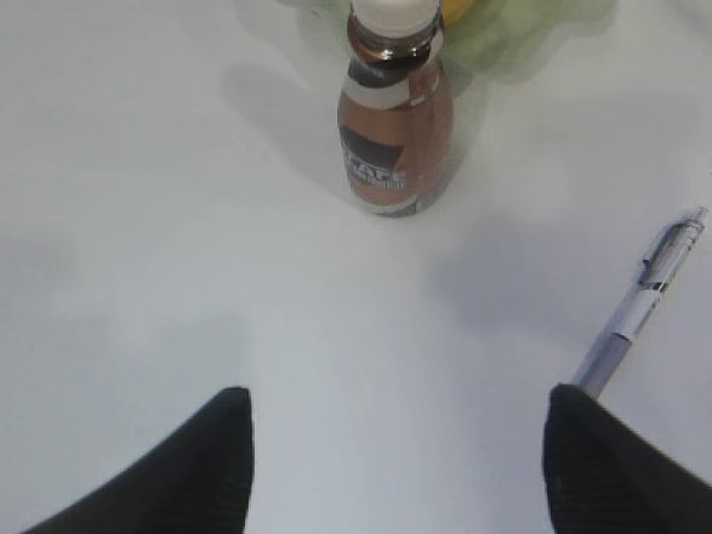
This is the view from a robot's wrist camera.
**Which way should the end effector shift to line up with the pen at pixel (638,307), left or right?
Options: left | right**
right

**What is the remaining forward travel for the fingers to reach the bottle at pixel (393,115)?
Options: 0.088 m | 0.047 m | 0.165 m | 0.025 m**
0.165 m

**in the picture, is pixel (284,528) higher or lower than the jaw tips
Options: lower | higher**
lower

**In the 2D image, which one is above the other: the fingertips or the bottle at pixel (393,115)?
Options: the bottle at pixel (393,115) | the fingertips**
the bottle at pixel (393,115)

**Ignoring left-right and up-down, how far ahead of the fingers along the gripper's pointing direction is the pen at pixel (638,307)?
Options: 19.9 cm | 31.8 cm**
19.9 cm

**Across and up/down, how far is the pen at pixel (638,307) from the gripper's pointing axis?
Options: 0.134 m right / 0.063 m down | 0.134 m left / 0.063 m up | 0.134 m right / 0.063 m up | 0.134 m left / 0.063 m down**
0.134 m right / 0.063 m down

